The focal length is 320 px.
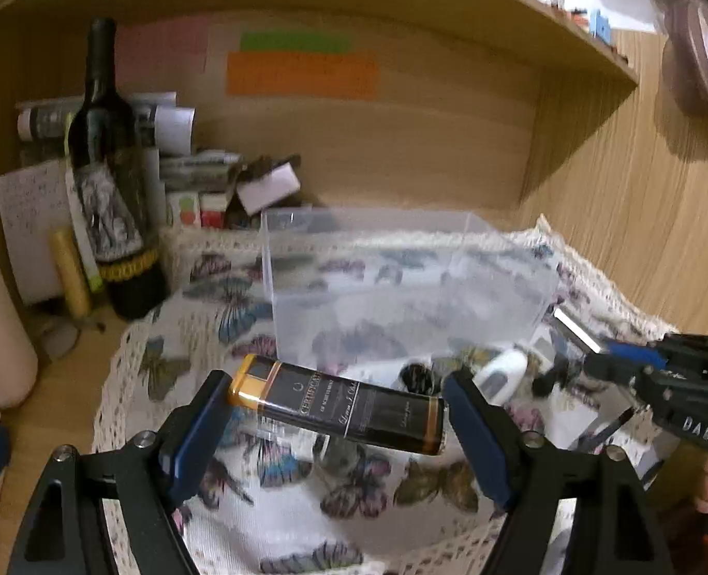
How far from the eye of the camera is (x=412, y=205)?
50.4 centimetres

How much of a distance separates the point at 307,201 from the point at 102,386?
36.2 cm

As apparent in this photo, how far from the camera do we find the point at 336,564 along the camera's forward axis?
4.56 inches

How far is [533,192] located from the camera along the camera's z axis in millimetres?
508

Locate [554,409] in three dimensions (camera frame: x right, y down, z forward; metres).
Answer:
(0.172, 0.102, 0.216)

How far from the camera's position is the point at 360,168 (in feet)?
1.470

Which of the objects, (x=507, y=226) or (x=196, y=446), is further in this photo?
(x=507, y=226)

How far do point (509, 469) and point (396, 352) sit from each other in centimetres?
18.5

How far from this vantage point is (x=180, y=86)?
12.09 inches

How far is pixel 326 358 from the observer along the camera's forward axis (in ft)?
0.765

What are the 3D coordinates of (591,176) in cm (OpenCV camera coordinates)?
(37.6, -17.5, 37.4)

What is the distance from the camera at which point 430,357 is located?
10.19 inches

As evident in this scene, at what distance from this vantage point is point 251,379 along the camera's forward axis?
0.345ft

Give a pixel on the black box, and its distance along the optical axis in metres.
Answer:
(340, 410), 0.101 metres

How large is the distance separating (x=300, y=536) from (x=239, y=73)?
0.471 metres

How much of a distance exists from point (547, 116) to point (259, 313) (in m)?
0.568

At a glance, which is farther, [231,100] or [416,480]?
[231,100]

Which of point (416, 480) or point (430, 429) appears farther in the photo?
point (416, 480)
